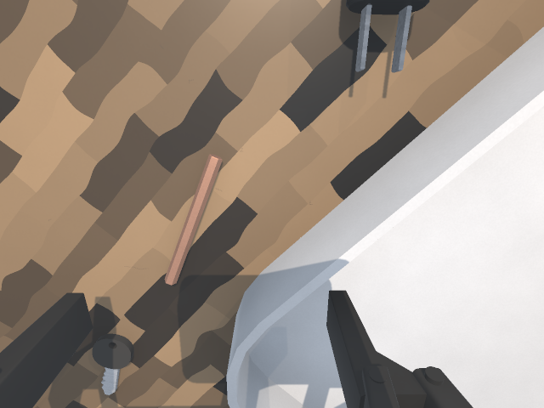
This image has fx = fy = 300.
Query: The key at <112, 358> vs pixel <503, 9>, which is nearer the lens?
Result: Pixel <503, 9>.
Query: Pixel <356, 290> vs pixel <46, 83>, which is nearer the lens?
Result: Pixel <46, 83>.
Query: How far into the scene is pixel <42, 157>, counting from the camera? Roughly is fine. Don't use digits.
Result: One hundred twenty millimetres.
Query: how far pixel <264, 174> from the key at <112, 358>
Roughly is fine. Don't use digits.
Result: One hundred twenty millimetres.
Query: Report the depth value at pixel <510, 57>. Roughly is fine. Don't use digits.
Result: One hundred eight millimetres.
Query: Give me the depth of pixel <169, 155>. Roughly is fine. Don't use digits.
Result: One hundred twenty millimetres.
